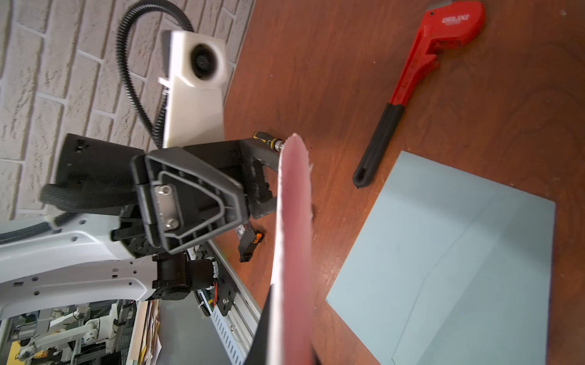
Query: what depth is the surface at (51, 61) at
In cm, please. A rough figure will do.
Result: 45 centimetres
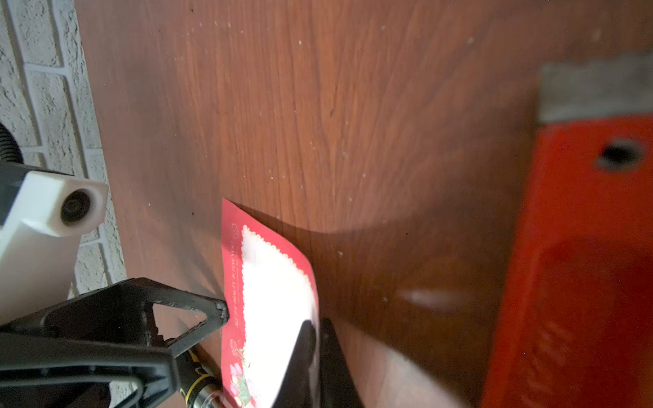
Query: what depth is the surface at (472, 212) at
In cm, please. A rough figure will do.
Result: 7 centimetres
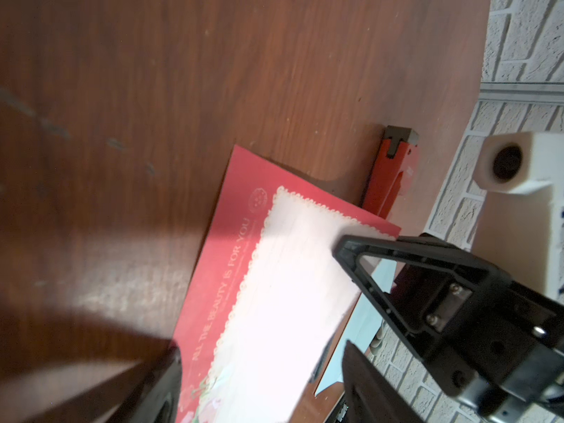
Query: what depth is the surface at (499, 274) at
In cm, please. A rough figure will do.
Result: 13 centimetres
